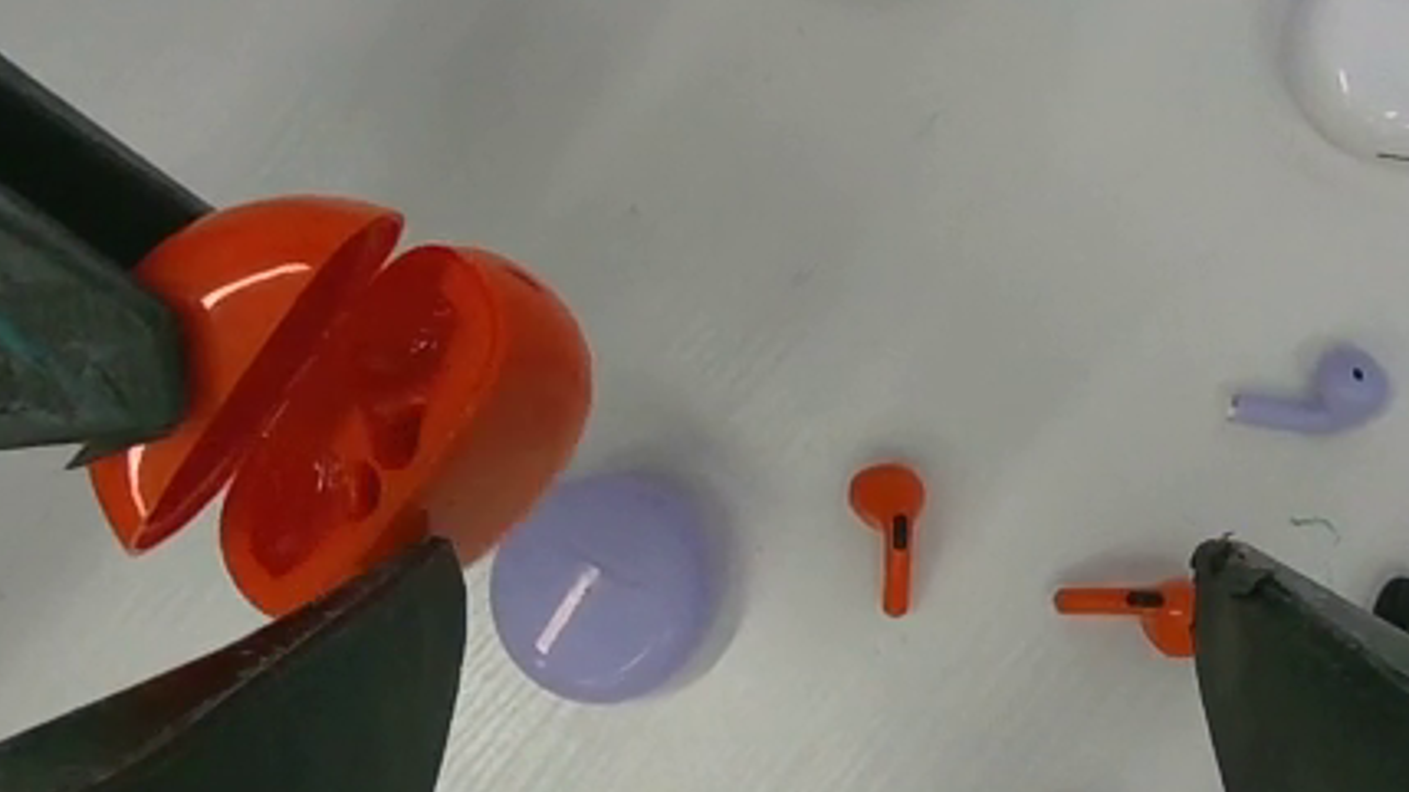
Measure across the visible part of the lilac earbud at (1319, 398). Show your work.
Real span ≈ 2.6 cm
Edge pixels: (1264, 426), (1382, 368)
Span in pixels = √((1382 - 1264)² + (426 - 368)²) = 131 px
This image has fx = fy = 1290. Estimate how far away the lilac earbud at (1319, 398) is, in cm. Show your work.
Depth = focal length · real span / span in pixels = 1290 · 2.6 / 131 = 25.6 cm
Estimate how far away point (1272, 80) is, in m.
0.286
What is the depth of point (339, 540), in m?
0.137
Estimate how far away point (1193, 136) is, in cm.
28.6
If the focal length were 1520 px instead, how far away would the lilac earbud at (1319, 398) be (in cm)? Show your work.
Depth = focal length · real span / span in pixels = 1520 · 2.6 / 131 = 30.2 cm
